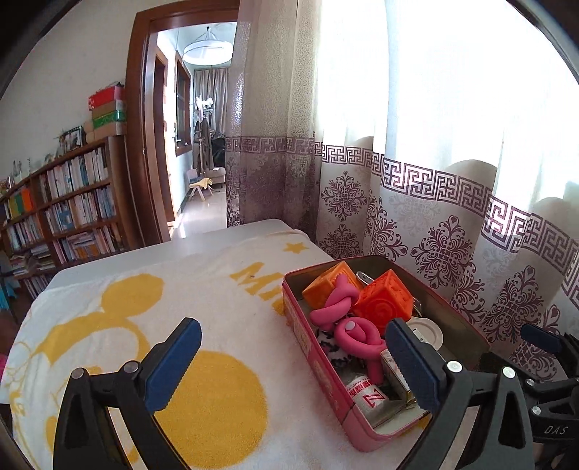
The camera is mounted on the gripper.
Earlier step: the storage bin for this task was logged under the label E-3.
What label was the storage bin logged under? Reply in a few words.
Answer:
Label E-3
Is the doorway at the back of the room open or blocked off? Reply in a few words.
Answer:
Open
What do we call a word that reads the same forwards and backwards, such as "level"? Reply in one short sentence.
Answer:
It is called a palindrome.
Please tell me whether the point at (176, 106) or the point at (468, 346) is farther from the camera. Tell me briefly.
Answer:
The point at (176, 106) is farther.
How far is the point at (106, 231) from me, looking through this camera? Tell me briefly.
Answer:
Looks like 1.093m.
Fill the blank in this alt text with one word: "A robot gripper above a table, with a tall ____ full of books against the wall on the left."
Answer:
Bookcase
Can you tell me which is farther away, the point at (447, 208) or the point at (224, 398)? Tell me briefly.
Answer:
It's the point at (447, 208).
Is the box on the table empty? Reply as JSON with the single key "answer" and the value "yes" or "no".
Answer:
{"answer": "no"}
Judging from the image, how far is the point at (224, 398) from the point at (230, 436)? Tell me briefly.
Answer:
approx 0.047m
